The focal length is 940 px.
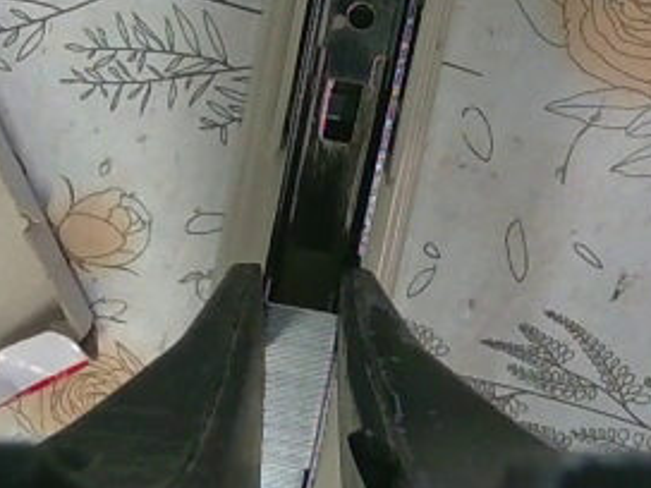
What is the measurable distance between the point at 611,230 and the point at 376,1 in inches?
2.82

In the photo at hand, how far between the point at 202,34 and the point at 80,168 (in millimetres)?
36

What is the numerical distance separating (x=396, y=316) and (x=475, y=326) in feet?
0.24

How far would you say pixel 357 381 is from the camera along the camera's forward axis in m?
0.10

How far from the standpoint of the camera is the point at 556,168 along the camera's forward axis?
0.579 ft

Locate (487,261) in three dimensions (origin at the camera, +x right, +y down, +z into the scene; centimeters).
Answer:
(3.1, 0.3, 18.4)

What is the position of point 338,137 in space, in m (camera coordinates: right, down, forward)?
(0.002, -0.016, 0.143)

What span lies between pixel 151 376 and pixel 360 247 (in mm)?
57

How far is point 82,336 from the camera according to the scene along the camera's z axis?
0.19 meters

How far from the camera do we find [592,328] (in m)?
0.19

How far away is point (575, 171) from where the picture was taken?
0.18m

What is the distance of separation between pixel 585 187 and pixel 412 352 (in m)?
0.08

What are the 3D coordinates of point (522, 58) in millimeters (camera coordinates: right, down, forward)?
(36, -34, 169)

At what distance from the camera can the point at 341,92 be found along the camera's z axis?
14.1cm

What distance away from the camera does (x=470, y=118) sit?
0.570 ft

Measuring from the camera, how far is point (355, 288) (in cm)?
13.2

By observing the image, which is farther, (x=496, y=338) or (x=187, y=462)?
(x=496, y=338)

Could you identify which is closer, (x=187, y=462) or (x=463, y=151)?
(x=187, y=462)

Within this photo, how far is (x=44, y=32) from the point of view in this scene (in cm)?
17.2

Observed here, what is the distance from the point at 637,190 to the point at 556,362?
0.126ft
